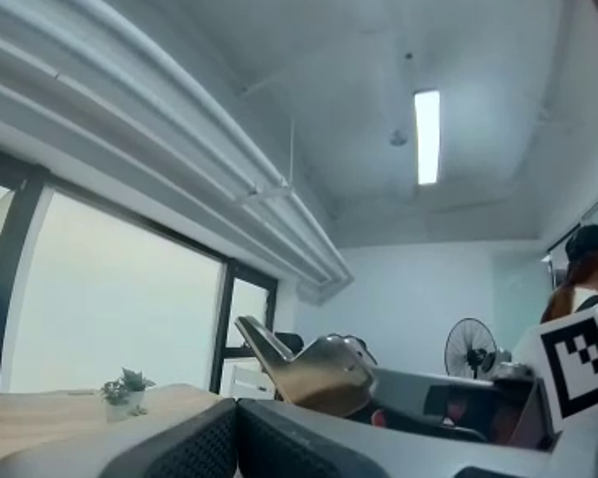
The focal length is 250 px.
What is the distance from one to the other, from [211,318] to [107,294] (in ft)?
3.164

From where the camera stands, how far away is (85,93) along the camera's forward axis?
757mm

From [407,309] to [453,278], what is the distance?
0.711m

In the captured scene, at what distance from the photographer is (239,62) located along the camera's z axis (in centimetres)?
187.7

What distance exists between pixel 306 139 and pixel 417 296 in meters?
2.316

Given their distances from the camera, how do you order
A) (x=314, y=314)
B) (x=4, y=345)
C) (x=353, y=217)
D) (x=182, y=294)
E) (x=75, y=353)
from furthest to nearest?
(x=353, y=217), (x=314, y=314), (x=182, y=294), (x=75, y=353), (x=4, y=345)

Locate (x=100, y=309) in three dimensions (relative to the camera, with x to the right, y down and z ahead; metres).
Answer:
(-1.145, 0.386, 1.089)

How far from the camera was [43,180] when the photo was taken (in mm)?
819

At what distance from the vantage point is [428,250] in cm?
331.5

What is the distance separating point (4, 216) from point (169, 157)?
91.5cm

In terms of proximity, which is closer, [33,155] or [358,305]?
[33,155]

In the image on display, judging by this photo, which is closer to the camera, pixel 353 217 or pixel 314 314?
pixel 314 314

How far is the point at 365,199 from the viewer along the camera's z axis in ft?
12.530

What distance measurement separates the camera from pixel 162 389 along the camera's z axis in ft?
3.254

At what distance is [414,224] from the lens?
3514mm

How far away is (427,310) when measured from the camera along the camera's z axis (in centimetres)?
302.9

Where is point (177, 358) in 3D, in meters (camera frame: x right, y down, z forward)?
(-0.885, 0.894, 1.542)

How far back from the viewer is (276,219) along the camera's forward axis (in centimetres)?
191.1

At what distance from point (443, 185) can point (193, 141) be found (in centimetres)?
353.2

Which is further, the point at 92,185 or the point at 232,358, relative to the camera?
the point at 232,358

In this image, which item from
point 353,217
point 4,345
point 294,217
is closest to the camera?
point 4,345

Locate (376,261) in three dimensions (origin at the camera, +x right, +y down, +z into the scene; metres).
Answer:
(1.076, 0.296, 3.489)

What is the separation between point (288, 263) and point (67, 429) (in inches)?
92.67
